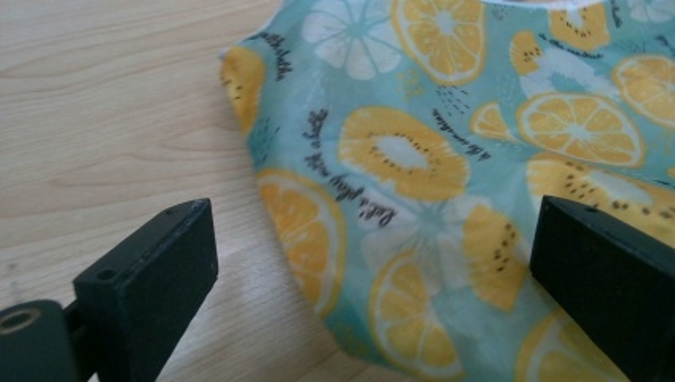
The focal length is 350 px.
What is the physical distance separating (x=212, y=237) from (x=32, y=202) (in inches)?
3.31

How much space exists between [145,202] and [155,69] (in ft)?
0.209

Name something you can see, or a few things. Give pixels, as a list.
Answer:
- printed cloth (444,183)

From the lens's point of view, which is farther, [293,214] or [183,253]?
[293,214]

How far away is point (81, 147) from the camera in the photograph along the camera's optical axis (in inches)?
5.35

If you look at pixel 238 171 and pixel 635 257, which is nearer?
pixel 635 257

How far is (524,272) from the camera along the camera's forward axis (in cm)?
9.2

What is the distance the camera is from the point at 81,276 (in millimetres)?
58

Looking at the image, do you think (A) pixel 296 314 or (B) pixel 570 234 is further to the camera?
(A) pixel 296 314

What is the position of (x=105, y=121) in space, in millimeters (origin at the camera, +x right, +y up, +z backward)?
(-96, 29, -141)

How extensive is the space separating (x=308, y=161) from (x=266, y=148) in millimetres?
17

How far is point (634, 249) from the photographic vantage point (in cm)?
6.5

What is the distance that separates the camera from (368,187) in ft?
0.345

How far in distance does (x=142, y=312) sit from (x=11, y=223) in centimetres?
10.1

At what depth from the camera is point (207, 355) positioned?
4.62 inches

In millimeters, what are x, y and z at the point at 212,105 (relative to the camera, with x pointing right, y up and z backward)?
(-55, 38, -152)

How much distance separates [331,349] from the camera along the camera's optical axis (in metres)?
0.125

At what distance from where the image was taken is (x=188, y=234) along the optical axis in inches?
3.11
